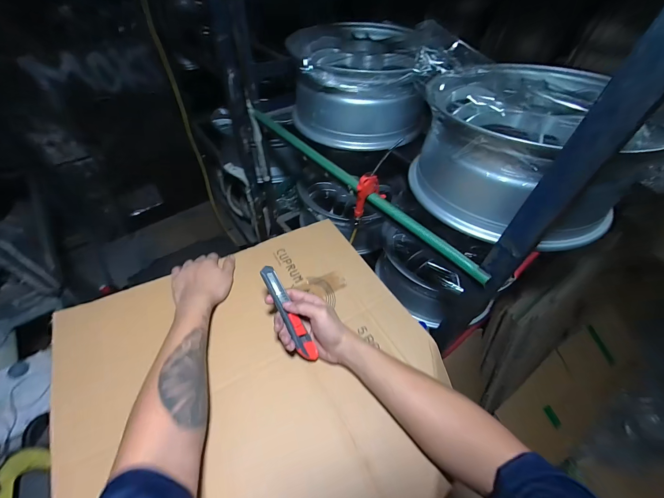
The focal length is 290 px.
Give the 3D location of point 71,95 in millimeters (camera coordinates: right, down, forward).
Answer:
(-1490, -877, 1631)

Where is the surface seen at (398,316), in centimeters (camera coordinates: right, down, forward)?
(11.9, 12.2, 51.6)

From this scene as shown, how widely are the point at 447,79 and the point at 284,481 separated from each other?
796 mm

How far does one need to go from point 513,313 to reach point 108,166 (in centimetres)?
250.0

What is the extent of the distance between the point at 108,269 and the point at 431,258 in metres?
2.322

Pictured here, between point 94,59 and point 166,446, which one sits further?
point 94,59

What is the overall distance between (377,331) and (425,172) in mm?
403

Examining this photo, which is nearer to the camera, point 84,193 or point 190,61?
point 84,193

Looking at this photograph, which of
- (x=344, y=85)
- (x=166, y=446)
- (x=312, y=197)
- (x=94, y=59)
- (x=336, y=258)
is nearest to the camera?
(x=166, y=446)

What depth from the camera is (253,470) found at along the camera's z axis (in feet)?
1.227

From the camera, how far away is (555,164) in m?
0.378

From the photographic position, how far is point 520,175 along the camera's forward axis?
506 mm

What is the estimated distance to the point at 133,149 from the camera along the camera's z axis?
2.046 metres

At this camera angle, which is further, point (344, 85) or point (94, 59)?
point (94, 59)

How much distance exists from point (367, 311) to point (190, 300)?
11.95 inches

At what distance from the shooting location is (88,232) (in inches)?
78.81

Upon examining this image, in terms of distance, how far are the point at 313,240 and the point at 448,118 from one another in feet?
1.198

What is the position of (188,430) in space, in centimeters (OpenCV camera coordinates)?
(-16.3, 20.7, 32.4)

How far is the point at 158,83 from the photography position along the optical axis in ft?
6.302

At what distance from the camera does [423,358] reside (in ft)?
1.529

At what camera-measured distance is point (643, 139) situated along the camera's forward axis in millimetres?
494

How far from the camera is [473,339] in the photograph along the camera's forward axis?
1.139m

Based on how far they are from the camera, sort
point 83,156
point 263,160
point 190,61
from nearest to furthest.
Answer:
point 263,160, point 83,156, point 190,61
